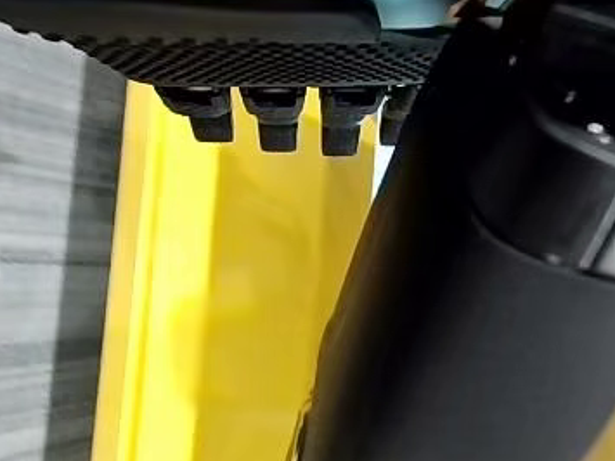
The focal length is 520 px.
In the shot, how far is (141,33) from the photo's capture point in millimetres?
72

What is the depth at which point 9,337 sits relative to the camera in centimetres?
62.0

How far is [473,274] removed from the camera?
0.06m

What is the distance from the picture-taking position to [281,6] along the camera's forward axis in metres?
0.06

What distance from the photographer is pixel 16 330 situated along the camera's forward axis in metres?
0.62

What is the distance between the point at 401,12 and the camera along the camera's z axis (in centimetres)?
6.1

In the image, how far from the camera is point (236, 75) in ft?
0.31

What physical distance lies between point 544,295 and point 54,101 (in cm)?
67.8

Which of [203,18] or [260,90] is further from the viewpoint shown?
[260,90]

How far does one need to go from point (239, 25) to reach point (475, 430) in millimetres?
62

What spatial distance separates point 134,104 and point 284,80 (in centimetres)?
52.0

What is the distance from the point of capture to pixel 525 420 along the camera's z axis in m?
0.07

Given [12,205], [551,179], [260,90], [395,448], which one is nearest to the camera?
[551,179]

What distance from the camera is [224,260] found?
60.9 centimetres

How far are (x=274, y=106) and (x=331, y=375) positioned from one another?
0.326ft

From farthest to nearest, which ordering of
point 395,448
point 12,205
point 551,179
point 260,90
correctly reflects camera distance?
point 12,205, point 260,90, point 395,448, point 551,179

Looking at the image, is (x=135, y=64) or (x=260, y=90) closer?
(x=135, y=64)

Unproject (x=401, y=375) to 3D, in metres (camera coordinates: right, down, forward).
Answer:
(0.012, 0.019, 0.071)

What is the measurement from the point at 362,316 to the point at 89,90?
2.234 feet

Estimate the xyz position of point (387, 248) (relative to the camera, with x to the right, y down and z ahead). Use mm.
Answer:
(11, 2, 70)

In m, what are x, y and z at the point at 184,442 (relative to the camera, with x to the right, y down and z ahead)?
(-0.131, 0.226, 0.588)

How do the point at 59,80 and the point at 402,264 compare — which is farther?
the point at 59,80
